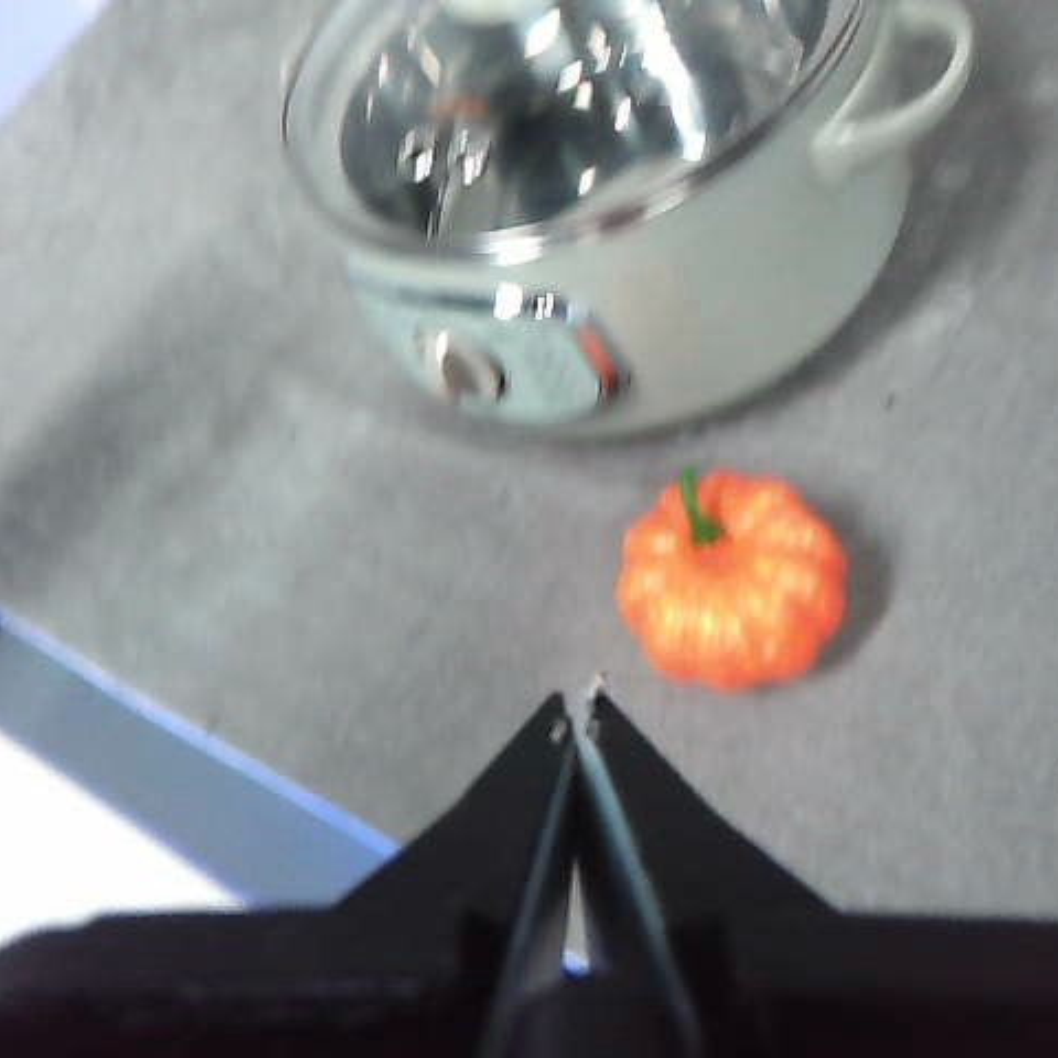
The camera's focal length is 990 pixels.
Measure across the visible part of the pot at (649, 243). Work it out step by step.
Real size ≈ 23.6 cm
Edges: (316, 220), (902, 220)
Size in pixels = 902 - 316 = 586 px
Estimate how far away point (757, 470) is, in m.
0.419
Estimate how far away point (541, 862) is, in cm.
9.0
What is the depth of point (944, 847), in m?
0.327
